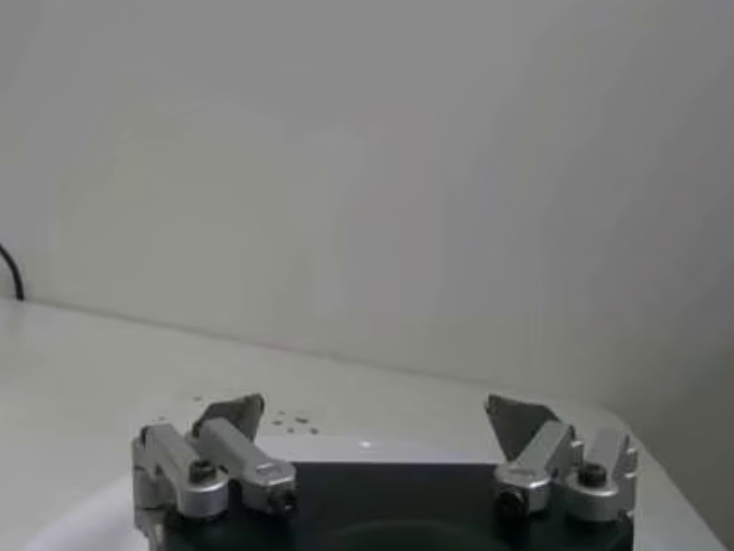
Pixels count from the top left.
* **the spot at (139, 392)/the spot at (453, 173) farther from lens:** the spot at (453, 173)
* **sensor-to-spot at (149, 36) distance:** 566 mm
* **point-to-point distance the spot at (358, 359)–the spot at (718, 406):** 353 mm
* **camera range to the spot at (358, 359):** 603 mm
